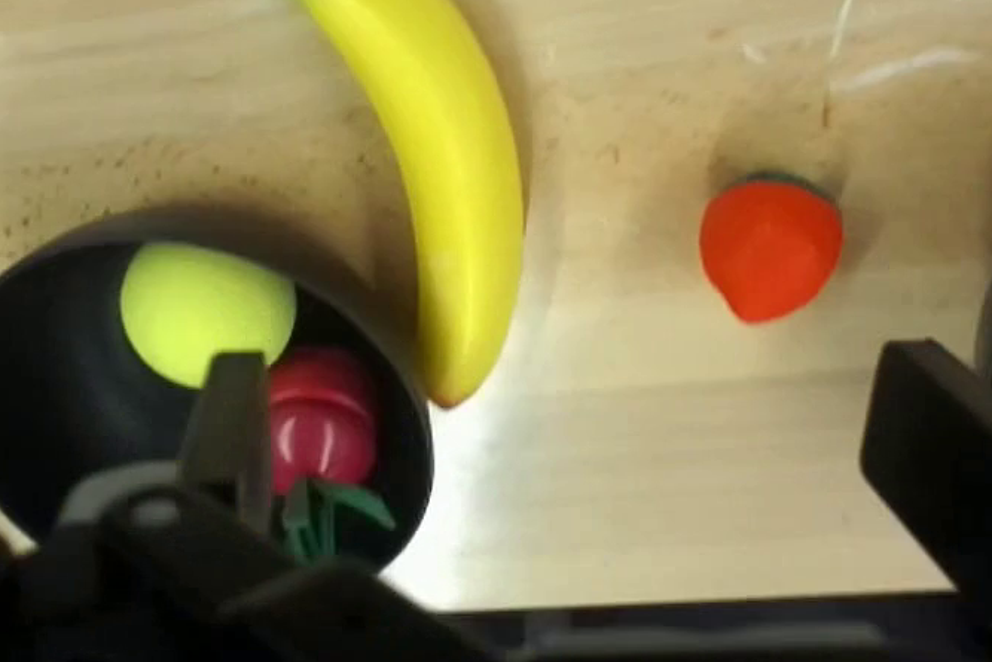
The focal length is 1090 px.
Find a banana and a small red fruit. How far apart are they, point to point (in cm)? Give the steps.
Banana: at (460, 173), depth: about 33.3 cm
Small red fruit: at (771, 247), depth: about 33.1 cm
Gap in the image plane: about 9.7 cm
Depth gap = 33.3 - 33.1 = 0.2 cm
Total distance = sqrt(gap in the image plane^2 + depth gap^2) = sqrt(9.7^2 + 0.2^2) = 9.7 cm
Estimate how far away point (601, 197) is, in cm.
37.0
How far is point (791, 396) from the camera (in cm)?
39.8
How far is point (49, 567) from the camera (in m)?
0.106
